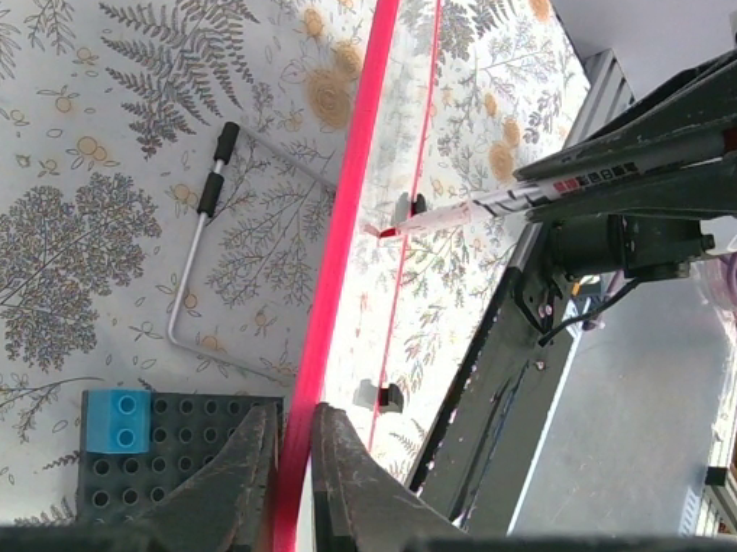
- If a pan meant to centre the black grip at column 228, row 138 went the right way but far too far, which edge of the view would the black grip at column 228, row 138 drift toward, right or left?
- Right
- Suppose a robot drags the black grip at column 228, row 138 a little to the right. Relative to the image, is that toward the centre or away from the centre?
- Toward the centre
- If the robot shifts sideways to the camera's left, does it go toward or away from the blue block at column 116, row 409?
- Toward
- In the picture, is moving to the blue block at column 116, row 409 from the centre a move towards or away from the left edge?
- Towards
